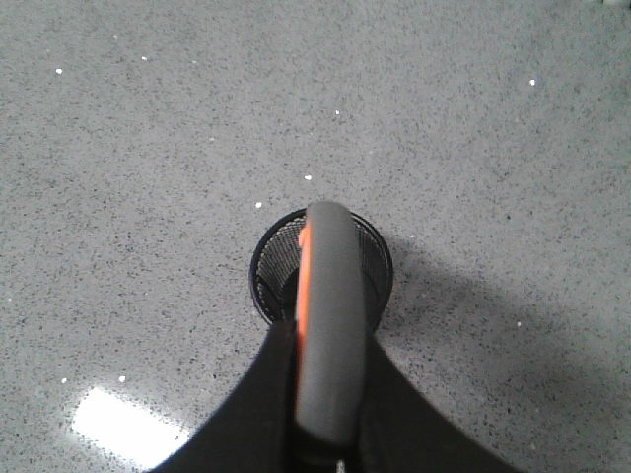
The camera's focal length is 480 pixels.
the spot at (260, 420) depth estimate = 7.3 centimeters.
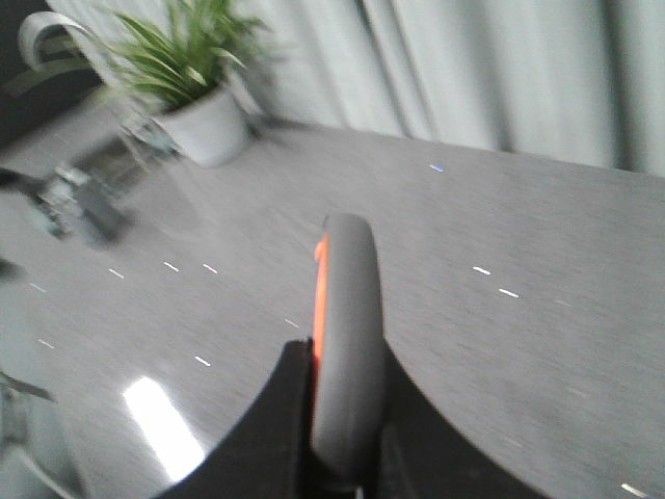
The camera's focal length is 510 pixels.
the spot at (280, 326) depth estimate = 60.6 centimeters.
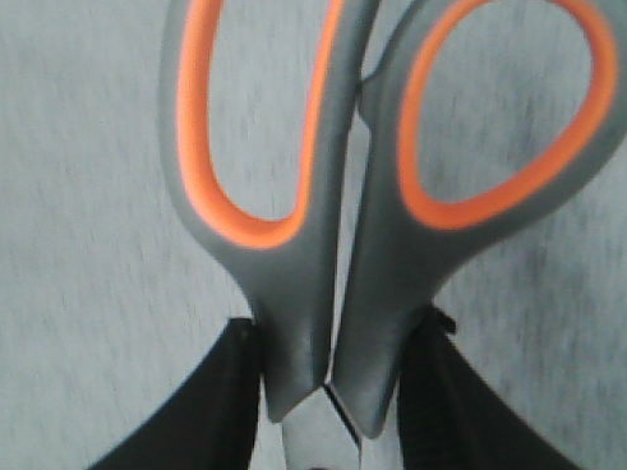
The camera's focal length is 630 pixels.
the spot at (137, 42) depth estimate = 35.2 centimeters.
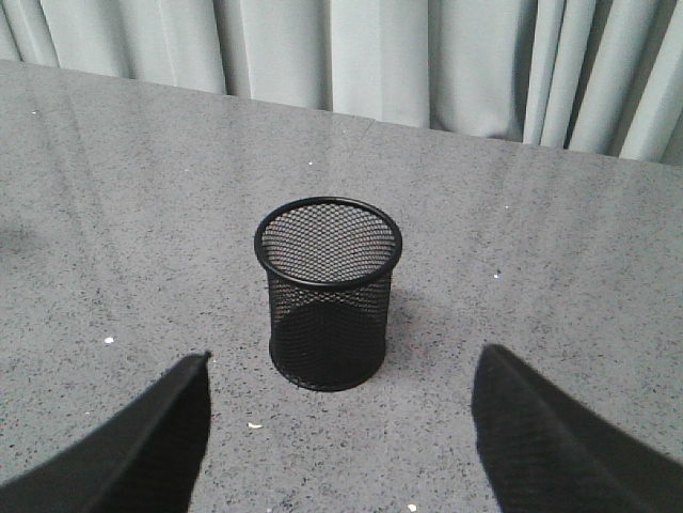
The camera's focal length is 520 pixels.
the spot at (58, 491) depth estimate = 6.5 centimeters.
